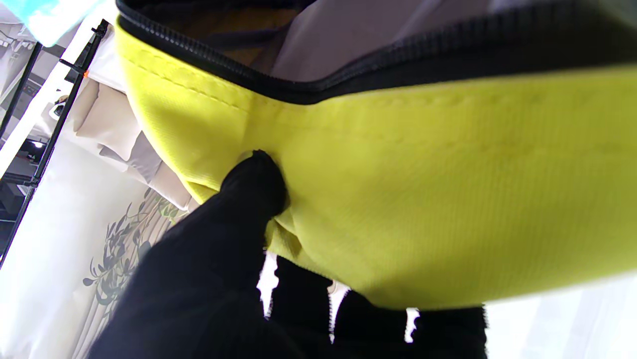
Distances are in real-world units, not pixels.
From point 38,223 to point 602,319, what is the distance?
129.8cm

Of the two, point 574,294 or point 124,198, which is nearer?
point 574,294

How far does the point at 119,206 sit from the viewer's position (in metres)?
0.743

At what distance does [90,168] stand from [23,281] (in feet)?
1.246

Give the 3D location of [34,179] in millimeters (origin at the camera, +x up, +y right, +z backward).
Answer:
(18, -846, -836)

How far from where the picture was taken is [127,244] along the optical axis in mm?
693

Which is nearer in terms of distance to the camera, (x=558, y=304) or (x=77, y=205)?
(x=558, y=304)

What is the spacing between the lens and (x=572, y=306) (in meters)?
0.384

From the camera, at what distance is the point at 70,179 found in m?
0.816

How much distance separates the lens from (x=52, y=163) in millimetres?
843

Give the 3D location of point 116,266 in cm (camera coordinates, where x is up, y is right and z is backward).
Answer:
(-20.6, -48.0, -68.9)

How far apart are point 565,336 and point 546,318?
0.101 feet

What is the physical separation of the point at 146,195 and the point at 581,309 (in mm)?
897

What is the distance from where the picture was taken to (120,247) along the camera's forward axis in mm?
702

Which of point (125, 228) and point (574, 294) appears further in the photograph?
point (125, 228)

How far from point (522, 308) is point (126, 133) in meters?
1.009

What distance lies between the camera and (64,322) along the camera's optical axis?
703 mm

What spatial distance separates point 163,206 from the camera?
689mm

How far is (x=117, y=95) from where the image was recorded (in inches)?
33.40

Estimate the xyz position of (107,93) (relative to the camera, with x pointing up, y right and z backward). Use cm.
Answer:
(28.9, -62.8, -85.9)

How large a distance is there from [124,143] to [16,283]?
1.718 feet
